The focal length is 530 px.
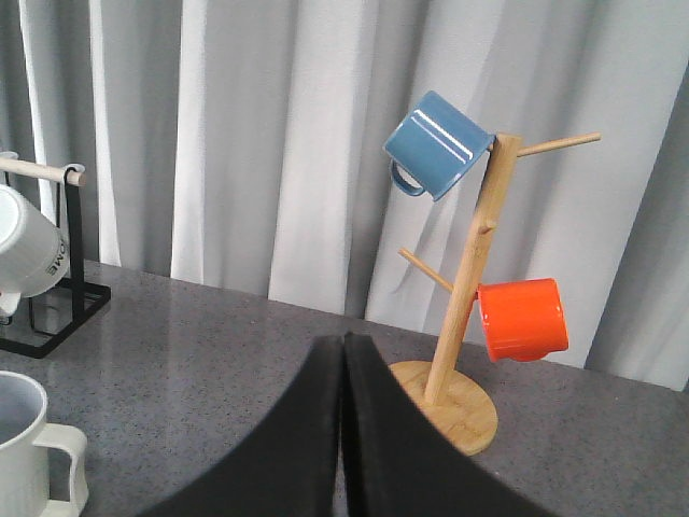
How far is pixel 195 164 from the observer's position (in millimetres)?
634

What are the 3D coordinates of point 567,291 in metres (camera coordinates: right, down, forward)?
(0.266, 0.053, 0.624)

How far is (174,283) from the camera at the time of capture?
709 mm

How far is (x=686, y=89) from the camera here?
0.54m

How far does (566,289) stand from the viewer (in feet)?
2.05

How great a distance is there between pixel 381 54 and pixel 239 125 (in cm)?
18.7

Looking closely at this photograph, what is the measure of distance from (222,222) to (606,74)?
0.47 metres

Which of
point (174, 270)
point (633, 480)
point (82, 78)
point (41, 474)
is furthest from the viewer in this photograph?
point (174, 270)

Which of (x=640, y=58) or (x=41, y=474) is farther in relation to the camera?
(x=640, y=58)

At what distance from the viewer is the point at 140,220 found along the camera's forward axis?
2.350ft

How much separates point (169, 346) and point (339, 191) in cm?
25.8

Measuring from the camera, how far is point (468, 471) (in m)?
0.07

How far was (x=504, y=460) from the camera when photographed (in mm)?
506

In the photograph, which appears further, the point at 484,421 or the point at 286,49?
the point at 286,49

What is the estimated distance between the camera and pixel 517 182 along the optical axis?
615 millimetres

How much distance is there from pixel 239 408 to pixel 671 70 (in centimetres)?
52.7

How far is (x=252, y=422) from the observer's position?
1.648ft

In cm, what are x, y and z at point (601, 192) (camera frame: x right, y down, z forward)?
(27.8, -5.7, 57.1)

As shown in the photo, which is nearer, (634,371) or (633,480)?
(633,480)

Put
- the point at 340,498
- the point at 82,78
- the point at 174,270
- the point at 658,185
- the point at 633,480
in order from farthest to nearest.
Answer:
the point at 174,270 → the point at 82,78 → the point at 658,185 → the point at 633,480 → the point at 340,498

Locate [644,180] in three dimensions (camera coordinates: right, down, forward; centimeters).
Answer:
(31.4, -6.8, 55.4)

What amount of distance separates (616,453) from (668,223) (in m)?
0.26

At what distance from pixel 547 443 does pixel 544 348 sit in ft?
0.41
